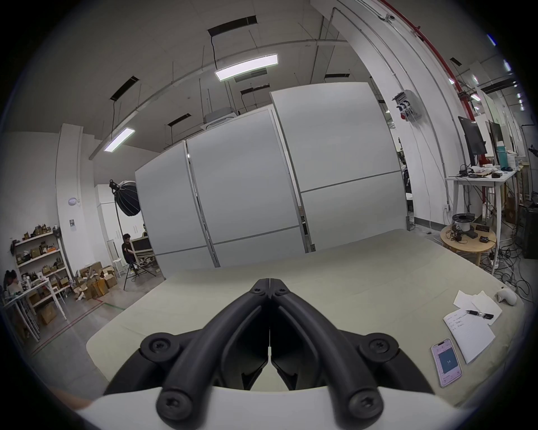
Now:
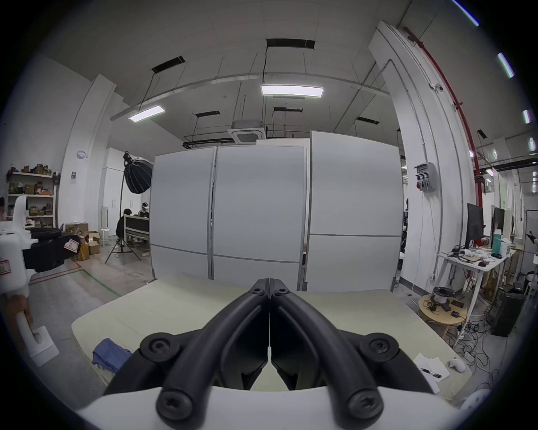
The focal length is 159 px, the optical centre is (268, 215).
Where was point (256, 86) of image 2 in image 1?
[213, 76]
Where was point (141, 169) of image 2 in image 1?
[129, 191]
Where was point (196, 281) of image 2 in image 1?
[198, 274]
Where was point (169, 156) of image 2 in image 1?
[146, 166]
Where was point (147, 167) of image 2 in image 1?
[133, 186]
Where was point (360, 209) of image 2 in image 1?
[346, 152]
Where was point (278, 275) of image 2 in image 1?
[283, 245]
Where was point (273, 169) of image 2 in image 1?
[244, 141]
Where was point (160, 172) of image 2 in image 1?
[142, 185]
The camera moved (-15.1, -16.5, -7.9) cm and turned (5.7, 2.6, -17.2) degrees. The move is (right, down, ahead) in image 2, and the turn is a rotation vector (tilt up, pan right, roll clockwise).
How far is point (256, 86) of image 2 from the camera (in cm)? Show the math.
Same point in image 1: (213, 76)
Lens distortion: too large to triangulate
Estimated depth ≈ 444.4 cm
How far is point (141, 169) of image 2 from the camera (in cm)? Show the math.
Same point in image 1: (129, 191)
Lens distortion: too large to triangulate
Estimated depth ≈ 254.9 cm
